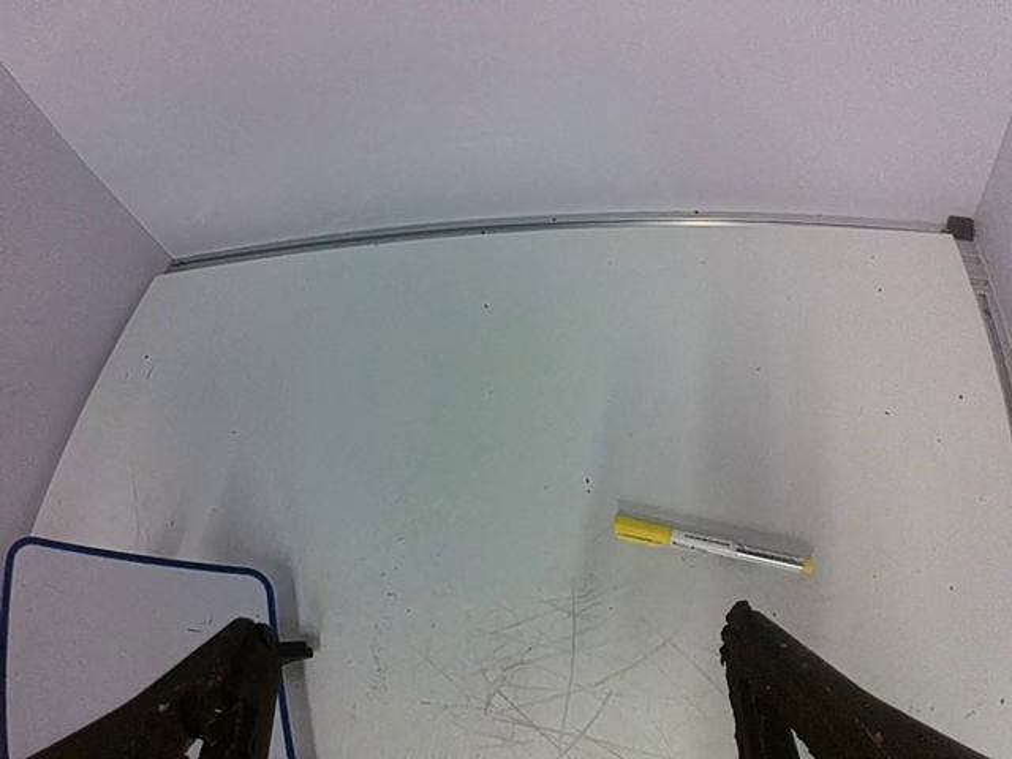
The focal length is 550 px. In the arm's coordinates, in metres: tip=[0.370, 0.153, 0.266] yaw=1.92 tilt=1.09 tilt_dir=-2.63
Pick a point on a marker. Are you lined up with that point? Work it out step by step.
Marker: at (712, 541)
Going straight down, the gripper lands at: (622, 687)
Gap right in the picture ≈ 0.070 m
Gap up in the picture ≈ 0.090 m
Picture right, in the arm's axes = (cos(yaw), sin(yaw)) = (cos(1.92), sin(1.92)) = (-0.342, 0.940)
Picture up, in the arm's axes = (-sin(yaw), cos(yaw)) = (-0.940, -0.342)
Move = gap right × picture right + gap up × picture up = 0.070 × (-0.342, 0.940) + 0.090 × (-0.940, -0.342) = (-0.109, 0.035) m
New position = tip + move = (0.370, 0.153) + (-0.109, 0.035) = (0.261, 0.188) m
Distance to move = √((-0.109)² + 0.035²) = 0.114 m
Lined up (within 0.02 m)? 0.114 ≥ 0.02, so no
